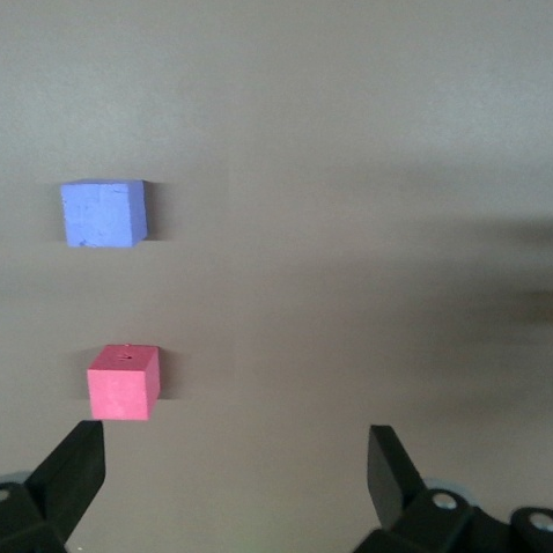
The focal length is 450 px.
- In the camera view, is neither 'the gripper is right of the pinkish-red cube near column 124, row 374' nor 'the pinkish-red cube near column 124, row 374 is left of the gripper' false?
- yes
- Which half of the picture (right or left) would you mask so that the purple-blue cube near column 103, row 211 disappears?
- left
